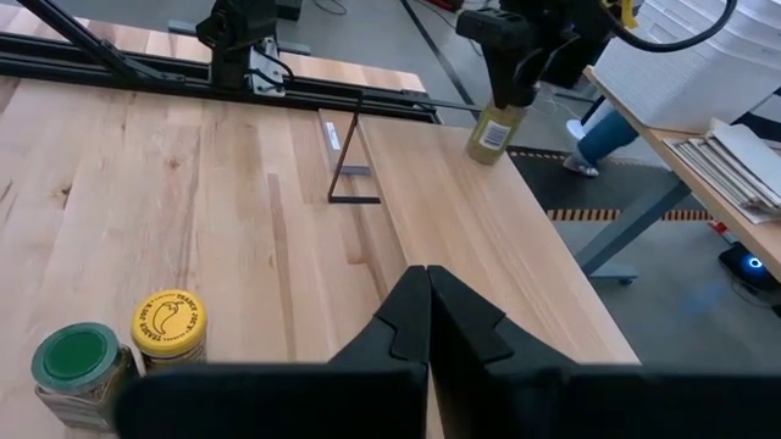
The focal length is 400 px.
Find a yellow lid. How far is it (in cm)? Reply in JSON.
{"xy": [169, 318], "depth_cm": 29.2}
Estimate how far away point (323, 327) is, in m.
0.444
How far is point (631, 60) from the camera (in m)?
1.080
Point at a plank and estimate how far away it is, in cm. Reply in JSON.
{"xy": [472, 226], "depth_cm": 40.4}
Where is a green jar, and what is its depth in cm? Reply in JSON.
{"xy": [86, 370], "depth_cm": 25.4}
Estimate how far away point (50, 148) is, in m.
0.483
